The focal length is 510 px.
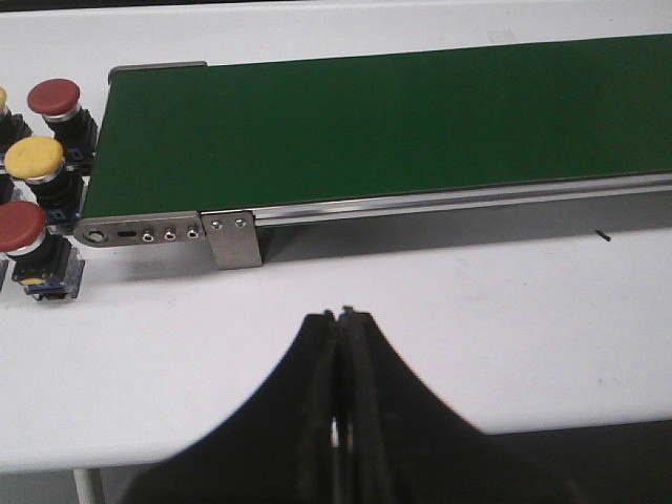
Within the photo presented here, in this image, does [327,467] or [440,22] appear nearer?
[327,467]

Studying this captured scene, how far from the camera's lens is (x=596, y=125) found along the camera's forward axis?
1.272 feet

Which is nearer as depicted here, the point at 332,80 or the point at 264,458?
the point at 264,458

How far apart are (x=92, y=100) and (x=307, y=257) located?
281 mm

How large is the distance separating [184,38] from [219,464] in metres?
0.576

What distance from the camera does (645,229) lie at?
0.421 m

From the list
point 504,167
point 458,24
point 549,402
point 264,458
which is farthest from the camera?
point 458,24

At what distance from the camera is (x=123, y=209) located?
0.340 m

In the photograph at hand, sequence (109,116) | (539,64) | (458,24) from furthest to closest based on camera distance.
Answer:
1. (458,24)
2. (539,64)
3. (109,116)

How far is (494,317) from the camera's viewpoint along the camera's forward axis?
0.375 m

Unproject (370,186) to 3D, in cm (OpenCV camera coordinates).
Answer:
(2.3, -2.9, 35.3)

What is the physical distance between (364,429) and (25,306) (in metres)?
0.382

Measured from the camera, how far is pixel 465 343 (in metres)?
0.363

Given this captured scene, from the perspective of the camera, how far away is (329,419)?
0.082 meters

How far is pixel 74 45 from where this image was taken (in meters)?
0.557

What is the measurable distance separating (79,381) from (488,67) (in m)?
0.387

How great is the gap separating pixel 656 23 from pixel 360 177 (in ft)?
1.528

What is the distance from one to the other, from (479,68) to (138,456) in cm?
37.8

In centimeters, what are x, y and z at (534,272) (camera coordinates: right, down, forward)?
(15.2, 3.4, 39.7)

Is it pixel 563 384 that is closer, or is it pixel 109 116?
pixel 563 384

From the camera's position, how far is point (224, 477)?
0.060 metres

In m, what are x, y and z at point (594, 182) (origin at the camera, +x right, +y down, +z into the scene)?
(0.179, -0.032, 0.360)

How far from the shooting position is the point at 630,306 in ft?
1.248
